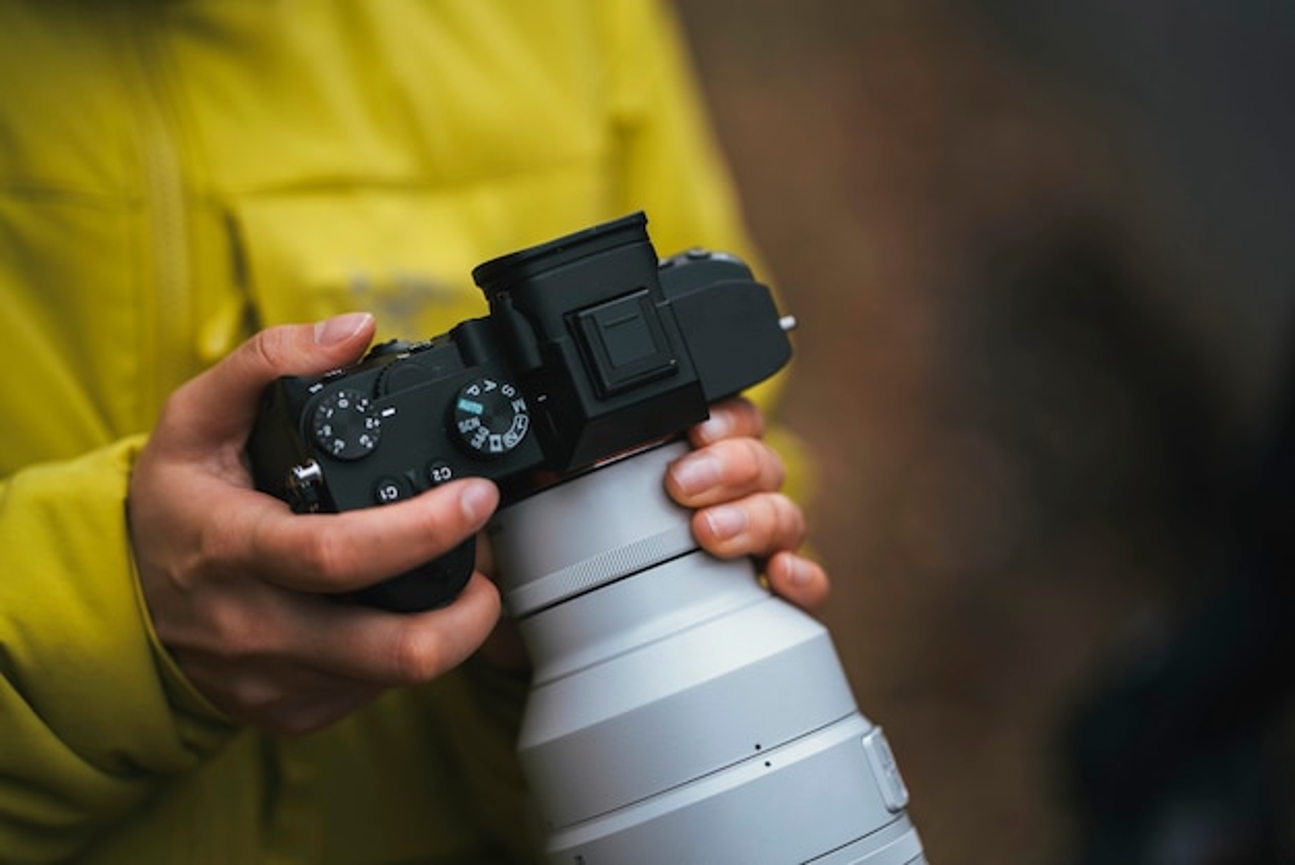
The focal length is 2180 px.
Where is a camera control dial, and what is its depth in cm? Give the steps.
Position in the image: (491, 416)
Edges: (474, 379), (507, 452)
Apparent size = sqrt((507 - 474)**2 + (452 - 379)**2) = 80 px
Real size ~ 1.8 cm
Depth = focal length * real size / apparent size = 2180 * 1.8 / 80 = 49.0 cm
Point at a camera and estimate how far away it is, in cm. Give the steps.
Position in the image: (522, 383)
Edges: (265, 491), (766, 288)
Apparent size = sqrt((766 - 265)**2 + (491 - 288)**2) = 541 px
Real size ~ 12.1 cm
Depth = focal length * real size / apparent size = 2180 * 12.1 / 541 = 48.8 cm
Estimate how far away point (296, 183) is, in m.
0.599
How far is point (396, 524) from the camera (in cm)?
45.9
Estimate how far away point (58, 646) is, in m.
0.502
